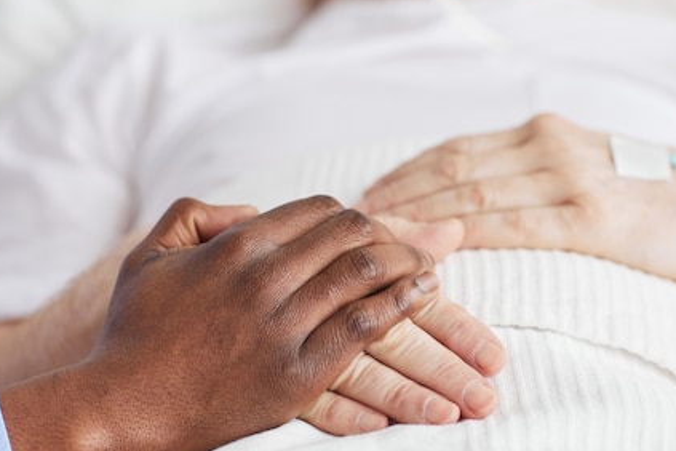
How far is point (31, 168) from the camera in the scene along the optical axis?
131cm

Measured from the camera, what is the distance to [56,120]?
1346mm

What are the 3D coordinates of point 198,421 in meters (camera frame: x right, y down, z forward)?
(-0.08, 0.11, 0.76)

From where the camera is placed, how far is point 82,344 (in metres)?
0.93

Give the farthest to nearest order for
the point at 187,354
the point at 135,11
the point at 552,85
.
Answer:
the point at 135,11 → the point at 552,85 → the point at 187,354

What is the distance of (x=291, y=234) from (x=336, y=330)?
0.26 ft

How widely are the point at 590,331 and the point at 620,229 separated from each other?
13 centimetres

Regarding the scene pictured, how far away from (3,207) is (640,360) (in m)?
0.72

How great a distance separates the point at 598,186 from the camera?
0.97 m

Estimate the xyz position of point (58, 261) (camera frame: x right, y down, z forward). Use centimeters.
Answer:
(-27, 3, 126)

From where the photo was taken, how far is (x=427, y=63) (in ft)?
4.26

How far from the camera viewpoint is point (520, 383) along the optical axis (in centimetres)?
78

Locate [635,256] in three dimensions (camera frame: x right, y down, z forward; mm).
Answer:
(213, 22, 929)

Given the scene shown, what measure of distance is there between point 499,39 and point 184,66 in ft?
1.07

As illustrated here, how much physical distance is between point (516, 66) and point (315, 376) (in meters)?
0.59

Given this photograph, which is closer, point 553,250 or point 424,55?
point 553,250

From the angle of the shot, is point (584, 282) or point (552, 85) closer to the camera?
point (584, 282)

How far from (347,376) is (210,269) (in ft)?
0.35

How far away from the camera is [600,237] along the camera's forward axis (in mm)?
925

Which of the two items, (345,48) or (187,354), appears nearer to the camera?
(187,354)

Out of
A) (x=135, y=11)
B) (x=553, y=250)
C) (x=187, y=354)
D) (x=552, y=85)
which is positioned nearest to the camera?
(x=187, y=354)

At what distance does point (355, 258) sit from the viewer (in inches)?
30.9

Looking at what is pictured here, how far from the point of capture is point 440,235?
2.96 ft
